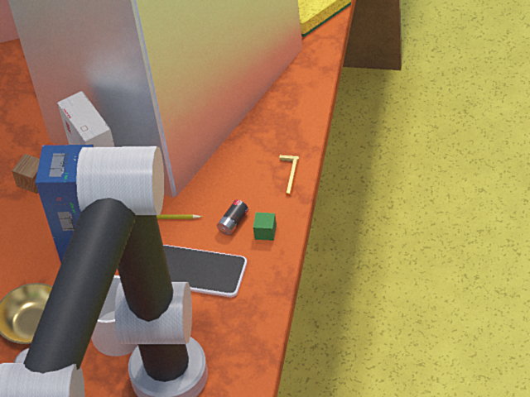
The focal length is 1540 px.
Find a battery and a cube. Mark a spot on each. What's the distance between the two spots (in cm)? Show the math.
Battery: pixel (233, 217), depth ≈ 226.7 cm
Cube: pixel (264, 226), depth ≈ 224.6 cm
Difference in the image plane ≈ 4.8 cm
Depth difference = 226.7 - 224.6 = 2.1 cm
Total distance = √(difference in the image plane² + depth difference²) = √(4.8² + 2.1²) = 5.2 cm
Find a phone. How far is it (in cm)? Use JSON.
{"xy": [206, 270], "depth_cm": 223.0}
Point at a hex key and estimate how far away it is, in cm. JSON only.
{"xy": [292, 171], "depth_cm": 233.5}
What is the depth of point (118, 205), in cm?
177.2
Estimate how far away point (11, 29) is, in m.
2.561
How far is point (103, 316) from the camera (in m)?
2.199
